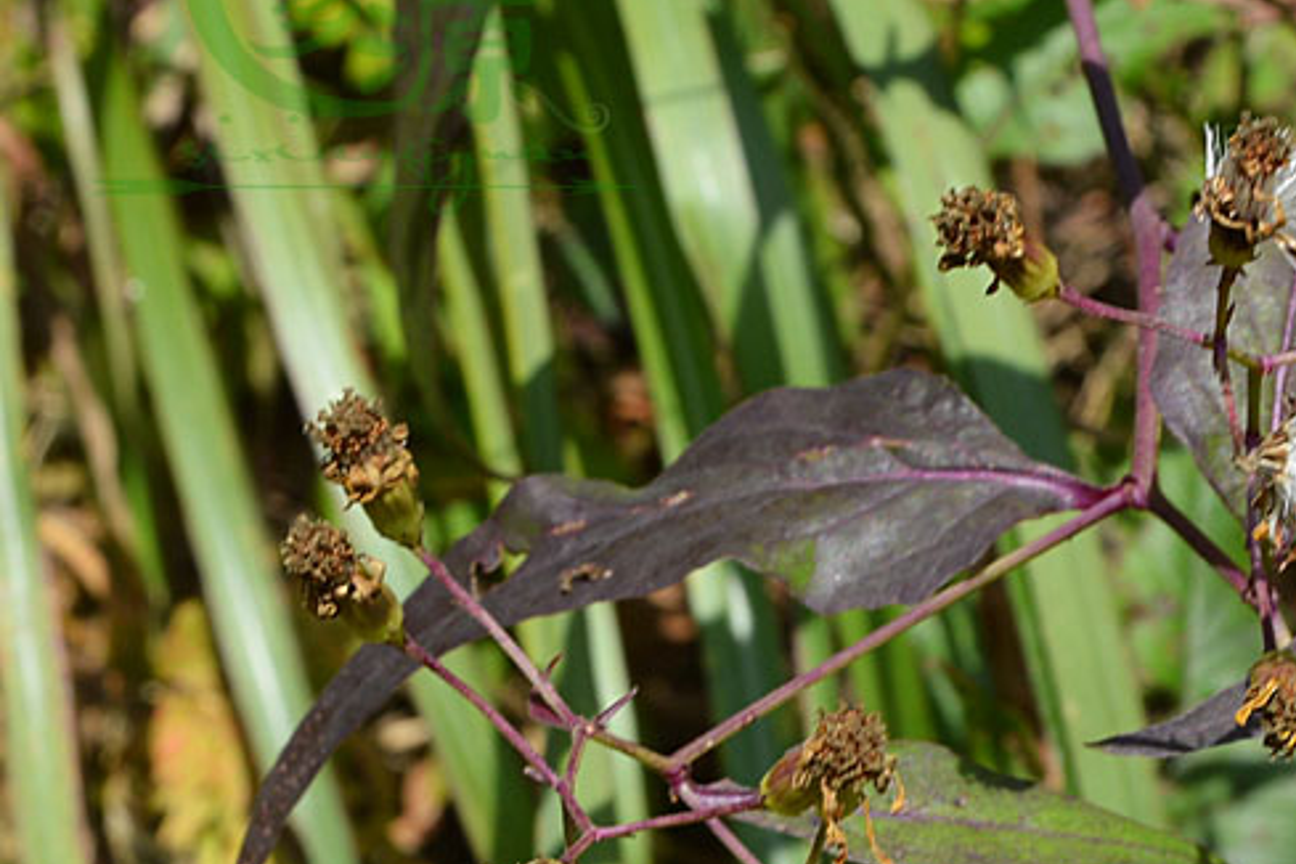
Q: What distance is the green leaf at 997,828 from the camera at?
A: The depth is 0.198 metres.
